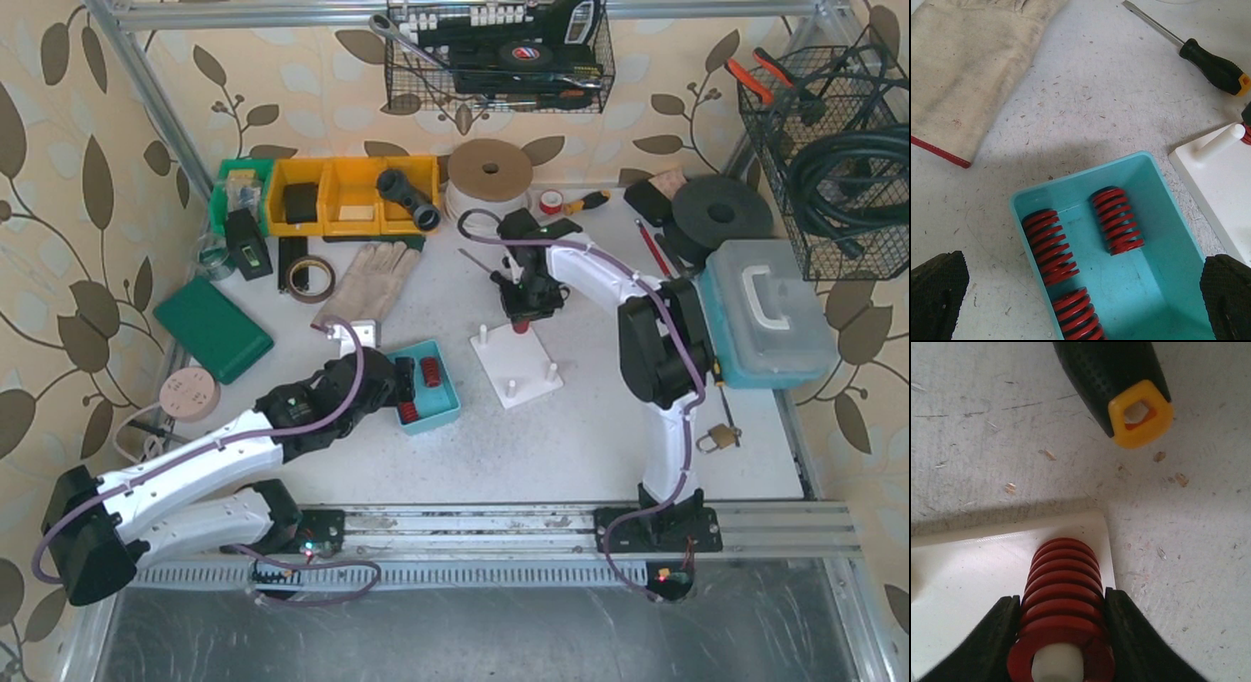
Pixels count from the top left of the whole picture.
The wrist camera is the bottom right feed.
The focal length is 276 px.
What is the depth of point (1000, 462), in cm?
12.5
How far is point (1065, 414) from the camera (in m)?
0.117
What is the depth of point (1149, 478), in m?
0.123
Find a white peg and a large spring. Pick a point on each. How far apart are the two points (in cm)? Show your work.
White peg: pixel (1057, 669), depth ≈ 6.8 cm
Large spring: pixel (1063, 575), depth ≈ 9.2 cm
Difference across the image ≈ 1.8 cm
Depth difference = 9.2 − 6.8 = 2.4 cm
Total distance = √(difference across the image² + depth difference²) = √(1.8² + 2.4²) = 3.0 cm
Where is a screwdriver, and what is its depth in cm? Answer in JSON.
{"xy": [1114, 377], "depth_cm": 8.7}
